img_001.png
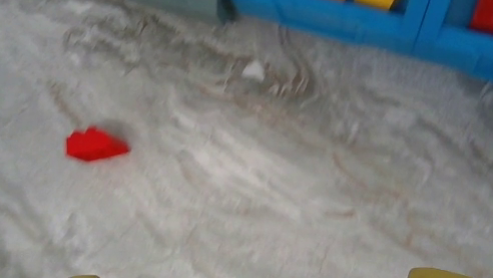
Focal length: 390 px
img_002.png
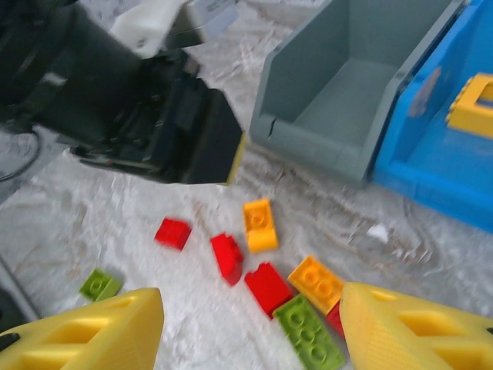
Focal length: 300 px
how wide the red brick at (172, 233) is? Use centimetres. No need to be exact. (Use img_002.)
~4 centimeters
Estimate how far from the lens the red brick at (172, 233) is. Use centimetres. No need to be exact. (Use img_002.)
~35 centimeters
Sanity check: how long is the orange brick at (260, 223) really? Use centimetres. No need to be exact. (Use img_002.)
~6 centimeters
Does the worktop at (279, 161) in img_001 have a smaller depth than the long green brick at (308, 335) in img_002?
no
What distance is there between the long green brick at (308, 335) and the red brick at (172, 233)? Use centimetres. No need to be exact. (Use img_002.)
~19 centimeters
